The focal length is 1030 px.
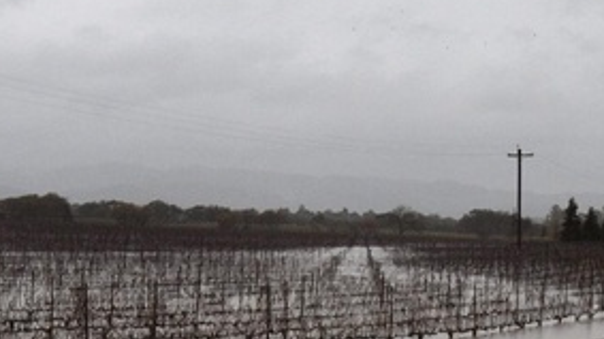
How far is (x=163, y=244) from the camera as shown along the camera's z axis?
6840 cm

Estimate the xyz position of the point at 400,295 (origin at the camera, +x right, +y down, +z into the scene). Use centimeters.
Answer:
(364, 468, 3810)

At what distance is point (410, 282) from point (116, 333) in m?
23.4

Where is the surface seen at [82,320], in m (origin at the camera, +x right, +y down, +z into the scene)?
(-4.90, 3.38, 22.73)

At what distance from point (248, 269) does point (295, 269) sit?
221 centimetres

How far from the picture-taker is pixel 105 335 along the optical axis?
67.5ft

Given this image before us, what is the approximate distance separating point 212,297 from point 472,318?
845cm

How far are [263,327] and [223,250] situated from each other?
34.6 meters

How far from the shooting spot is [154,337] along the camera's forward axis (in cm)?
2063

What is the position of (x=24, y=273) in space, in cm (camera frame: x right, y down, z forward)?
(-1107, 418, 4073)

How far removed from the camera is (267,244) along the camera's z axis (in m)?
71.8

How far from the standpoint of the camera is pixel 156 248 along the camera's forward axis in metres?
58.2

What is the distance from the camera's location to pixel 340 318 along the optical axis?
28136 millimetres

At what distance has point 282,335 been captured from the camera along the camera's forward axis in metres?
24.7

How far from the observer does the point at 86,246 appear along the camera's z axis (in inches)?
2360

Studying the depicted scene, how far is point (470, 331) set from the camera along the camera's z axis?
3048 cm

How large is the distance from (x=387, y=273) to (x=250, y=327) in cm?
2689
